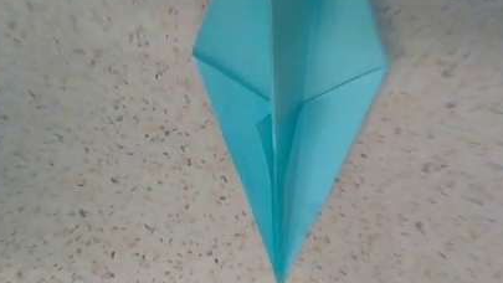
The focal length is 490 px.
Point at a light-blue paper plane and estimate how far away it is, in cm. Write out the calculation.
Position in the image: (290, 51)
Edge pixels: (214, 112), (387, 62)
Size in the image = √((387 - 214)² + (112 - 62)²) = 180 px
Physical size ≈ 9.7 cm
Depth = focal length · physical size / size in the image = 490 · 9.7 / 180 = 26.4 cm
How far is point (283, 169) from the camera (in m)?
0.254
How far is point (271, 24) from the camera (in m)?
0.233
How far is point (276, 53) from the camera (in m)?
0.239
